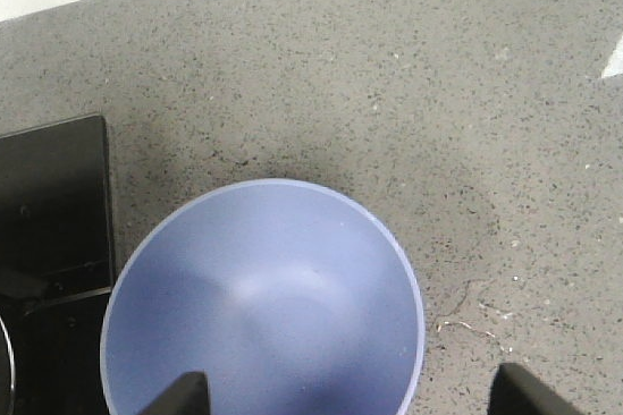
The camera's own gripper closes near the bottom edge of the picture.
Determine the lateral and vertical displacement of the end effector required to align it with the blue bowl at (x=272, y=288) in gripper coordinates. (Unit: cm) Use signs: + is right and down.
-5, 6

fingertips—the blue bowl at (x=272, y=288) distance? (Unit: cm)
22

